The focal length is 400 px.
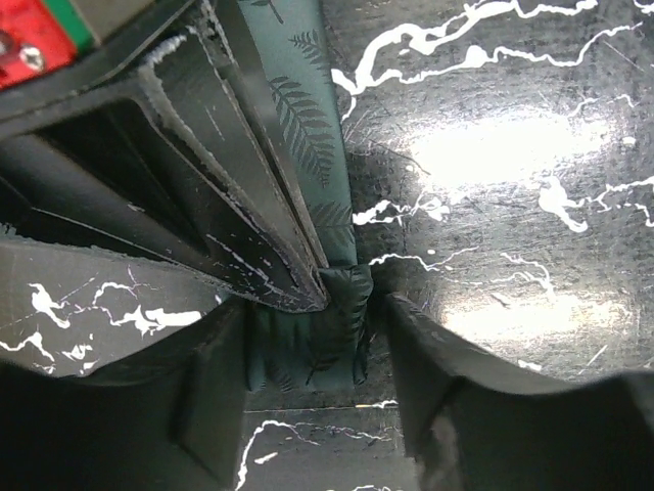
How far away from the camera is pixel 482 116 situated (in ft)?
0.458

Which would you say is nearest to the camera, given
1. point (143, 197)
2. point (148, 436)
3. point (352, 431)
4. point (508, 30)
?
point (148, 436)

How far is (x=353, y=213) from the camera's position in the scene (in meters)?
0.150

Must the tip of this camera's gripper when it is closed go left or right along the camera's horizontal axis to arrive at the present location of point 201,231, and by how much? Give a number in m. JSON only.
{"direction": "left", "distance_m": 0.028}

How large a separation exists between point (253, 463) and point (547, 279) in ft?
0.464

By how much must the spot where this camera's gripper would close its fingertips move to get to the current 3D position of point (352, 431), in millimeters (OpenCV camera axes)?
(12, 56, 14)

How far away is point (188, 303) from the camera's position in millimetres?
163

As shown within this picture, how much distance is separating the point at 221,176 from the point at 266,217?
1.7 centimetres

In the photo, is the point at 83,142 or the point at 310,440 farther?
the point at 310,440

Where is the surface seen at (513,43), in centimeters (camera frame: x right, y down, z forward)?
(6.3, -7.0, 13.5)

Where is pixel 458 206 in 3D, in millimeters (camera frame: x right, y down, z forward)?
(47, -16, 145)

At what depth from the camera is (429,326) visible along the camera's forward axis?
0.349 feet

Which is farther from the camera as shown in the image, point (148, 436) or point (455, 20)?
point (455, 20)

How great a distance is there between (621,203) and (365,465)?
0.461 ft

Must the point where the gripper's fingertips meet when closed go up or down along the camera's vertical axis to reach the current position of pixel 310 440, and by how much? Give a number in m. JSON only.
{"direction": "down", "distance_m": 0.061}

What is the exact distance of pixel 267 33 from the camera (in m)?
0.141

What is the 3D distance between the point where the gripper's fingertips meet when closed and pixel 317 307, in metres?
0.032

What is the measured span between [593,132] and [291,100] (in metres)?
0.106

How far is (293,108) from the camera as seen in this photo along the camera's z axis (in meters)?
0.144

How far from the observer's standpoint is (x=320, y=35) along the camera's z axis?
0.458 feet

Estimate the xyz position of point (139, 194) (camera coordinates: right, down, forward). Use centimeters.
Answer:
(-4.1, -1.2, 8.6)

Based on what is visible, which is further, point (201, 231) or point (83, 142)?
point (201, 231)

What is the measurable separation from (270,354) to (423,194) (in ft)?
0.258

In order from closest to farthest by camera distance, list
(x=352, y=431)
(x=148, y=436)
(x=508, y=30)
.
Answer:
1. (x=148, y=436)
2. (x=508, y=30)
3. (x=352, y=431)

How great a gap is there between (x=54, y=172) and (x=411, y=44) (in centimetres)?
11.7

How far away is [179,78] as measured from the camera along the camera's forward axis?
0.061m

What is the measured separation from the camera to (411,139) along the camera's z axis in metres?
0.143
